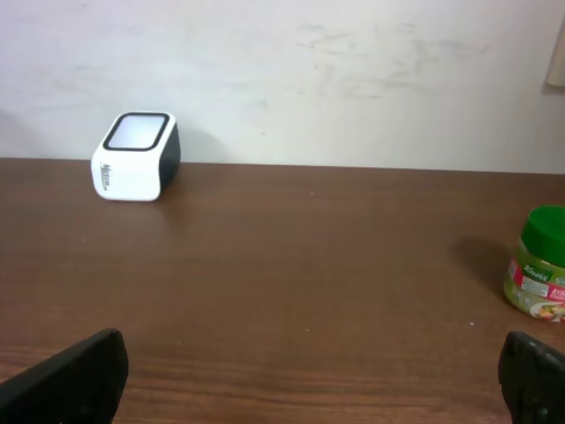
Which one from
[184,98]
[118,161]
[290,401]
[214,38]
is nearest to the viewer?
[290,401]

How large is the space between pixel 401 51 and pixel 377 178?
0.186m

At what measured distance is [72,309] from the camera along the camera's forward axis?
35.1cm

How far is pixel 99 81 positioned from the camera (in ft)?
1.952

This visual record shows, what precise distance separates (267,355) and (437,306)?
159 mm

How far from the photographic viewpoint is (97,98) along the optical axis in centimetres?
60.8

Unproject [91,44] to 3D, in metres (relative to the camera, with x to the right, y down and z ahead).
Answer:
(-0.275, -0.243, 0.570)

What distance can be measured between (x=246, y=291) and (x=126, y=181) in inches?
9.83

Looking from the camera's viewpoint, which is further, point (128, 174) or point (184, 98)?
point (184, 98)

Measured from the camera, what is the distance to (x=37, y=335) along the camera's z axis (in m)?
0.327

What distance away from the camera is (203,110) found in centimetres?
60.1

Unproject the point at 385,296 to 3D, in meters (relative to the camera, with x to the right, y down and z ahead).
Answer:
(0.097, 0.079, 0.353)

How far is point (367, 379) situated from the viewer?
0.907 ft

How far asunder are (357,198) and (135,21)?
398 millimetres

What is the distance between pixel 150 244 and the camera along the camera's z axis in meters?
0.438

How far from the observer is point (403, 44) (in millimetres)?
526

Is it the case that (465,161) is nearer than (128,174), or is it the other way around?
(128,174)

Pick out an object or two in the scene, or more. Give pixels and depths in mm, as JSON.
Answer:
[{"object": "green-lidded jar", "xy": [554, 262], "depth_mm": 288}]
